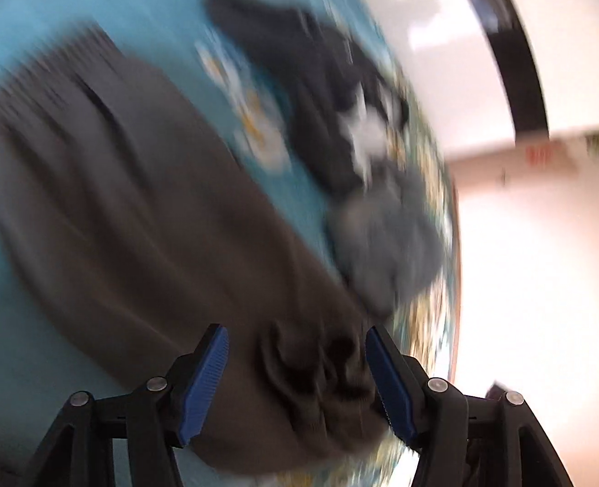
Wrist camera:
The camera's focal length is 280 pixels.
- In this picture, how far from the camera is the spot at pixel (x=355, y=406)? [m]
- Approx. 0.242 meters.
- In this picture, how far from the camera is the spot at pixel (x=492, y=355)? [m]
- Approx. 1.622 meters.
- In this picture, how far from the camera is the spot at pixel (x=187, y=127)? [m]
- Approx. 0.188 meters.
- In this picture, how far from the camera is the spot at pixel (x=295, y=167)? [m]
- Approx. 0.317 meters.
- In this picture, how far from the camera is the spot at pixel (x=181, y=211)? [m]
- Approx. 0.181 meters.
